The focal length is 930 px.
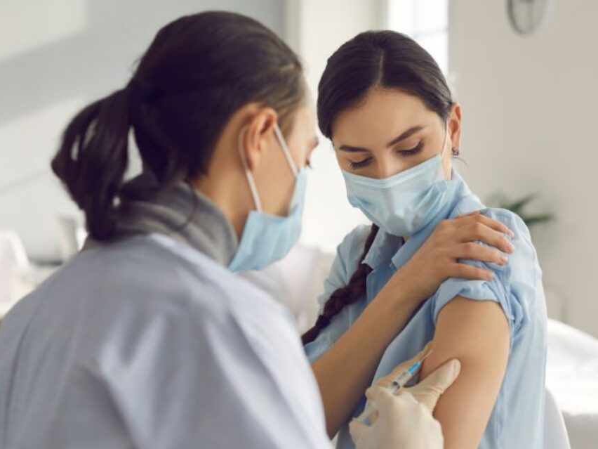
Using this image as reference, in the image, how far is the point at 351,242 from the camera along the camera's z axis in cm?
155

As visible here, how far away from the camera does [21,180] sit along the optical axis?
20.5ft

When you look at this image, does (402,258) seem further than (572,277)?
No

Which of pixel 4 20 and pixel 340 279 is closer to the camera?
pixel 340 279

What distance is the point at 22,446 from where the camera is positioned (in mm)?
796

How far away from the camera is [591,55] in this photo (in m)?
3.72

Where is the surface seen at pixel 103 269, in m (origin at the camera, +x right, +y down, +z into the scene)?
(-0.17, 0.04, 0.80)

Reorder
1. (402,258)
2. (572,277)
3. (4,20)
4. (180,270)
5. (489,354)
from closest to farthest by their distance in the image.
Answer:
(180,270) < (489,354) < (402,258) < (572,277) < (4,20)

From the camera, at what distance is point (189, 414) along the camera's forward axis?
0.76m

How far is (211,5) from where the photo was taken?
21.8ft

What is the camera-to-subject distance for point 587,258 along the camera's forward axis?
387 centimetres

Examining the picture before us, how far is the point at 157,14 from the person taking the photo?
6453 millimetres

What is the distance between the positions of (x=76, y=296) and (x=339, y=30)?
559cm

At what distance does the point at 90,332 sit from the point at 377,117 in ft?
2.11

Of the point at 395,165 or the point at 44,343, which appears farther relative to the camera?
the point at 395,165

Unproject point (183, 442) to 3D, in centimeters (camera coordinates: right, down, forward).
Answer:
(-9, 18, 76)

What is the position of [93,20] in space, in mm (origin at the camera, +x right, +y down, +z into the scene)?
(-1400, -1388, 6348)

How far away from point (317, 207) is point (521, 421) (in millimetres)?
5057

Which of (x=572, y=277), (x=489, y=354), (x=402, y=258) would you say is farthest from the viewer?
(x=572, y=277)

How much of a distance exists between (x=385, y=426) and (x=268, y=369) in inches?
13.2

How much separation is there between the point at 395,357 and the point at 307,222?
5.00 meters

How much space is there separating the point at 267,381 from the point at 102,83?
5851 millimetres

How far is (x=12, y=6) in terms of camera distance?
621cm
